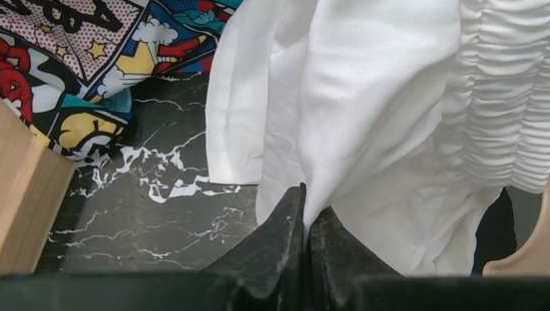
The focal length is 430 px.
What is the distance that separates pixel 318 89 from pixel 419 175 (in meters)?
0.05

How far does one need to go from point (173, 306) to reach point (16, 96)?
0.44 meters

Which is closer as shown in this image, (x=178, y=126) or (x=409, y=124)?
(x=409, y=124)

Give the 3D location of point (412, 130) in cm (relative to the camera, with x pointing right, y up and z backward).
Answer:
(3.9, 0.7, -12.0)

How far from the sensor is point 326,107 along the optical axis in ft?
0.37

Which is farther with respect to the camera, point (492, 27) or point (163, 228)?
point (163, 228)

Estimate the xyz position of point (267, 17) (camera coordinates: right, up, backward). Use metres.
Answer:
(-0.007, 0.134, -0.418)

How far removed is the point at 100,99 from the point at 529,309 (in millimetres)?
440

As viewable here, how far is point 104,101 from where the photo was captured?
0.44 meters

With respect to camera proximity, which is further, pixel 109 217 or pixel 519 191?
pixel 109 217

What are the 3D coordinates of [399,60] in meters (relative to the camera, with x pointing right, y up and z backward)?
(0.032, 0.024, -0.107)

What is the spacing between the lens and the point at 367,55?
110mm

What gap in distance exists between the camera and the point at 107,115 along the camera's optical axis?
42.4cm

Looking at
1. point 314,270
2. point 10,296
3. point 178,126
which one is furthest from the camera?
point 178,126

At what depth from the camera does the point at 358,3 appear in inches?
4.36

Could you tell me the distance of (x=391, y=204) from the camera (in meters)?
0.15

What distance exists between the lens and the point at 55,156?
422 mm

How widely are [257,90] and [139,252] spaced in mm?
190

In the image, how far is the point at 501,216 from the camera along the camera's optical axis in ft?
1.25

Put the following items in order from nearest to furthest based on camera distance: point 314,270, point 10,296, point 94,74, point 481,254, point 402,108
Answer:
point 10,296 < point 314,270 < point 402,108 < point 481,254 < point 94,74

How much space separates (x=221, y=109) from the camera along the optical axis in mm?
432

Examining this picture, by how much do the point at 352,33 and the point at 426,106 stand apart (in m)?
0.03
